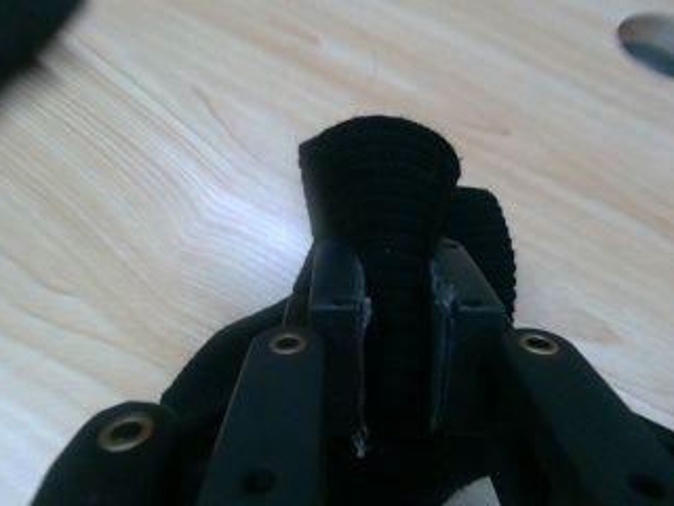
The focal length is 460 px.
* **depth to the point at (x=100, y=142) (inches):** 7.2
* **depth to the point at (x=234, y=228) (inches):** 6.6
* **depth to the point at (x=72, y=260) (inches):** 6.3
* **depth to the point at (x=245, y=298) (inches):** 6.1
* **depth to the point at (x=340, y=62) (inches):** 8.3
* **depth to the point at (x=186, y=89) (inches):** 7.8
